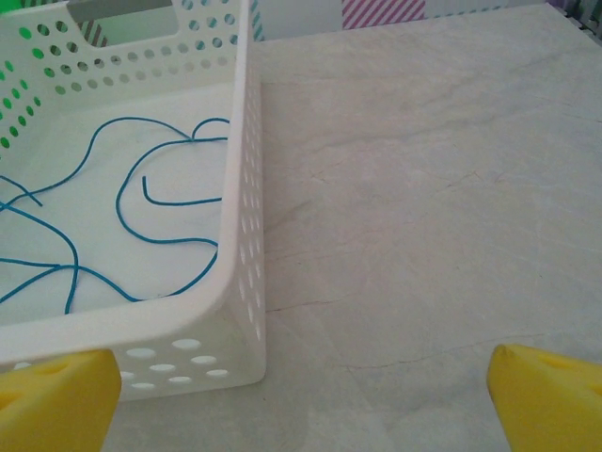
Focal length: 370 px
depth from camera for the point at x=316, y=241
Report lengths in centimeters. 20.5 centimeters
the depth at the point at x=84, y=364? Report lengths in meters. 0.082 meters
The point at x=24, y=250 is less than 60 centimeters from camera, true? Yes
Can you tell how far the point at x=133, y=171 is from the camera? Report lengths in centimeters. 26.4 centimeters
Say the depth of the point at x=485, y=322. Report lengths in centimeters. 16.3 centimeters
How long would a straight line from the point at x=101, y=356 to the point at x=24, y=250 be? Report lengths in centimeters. 18.4 centimeters
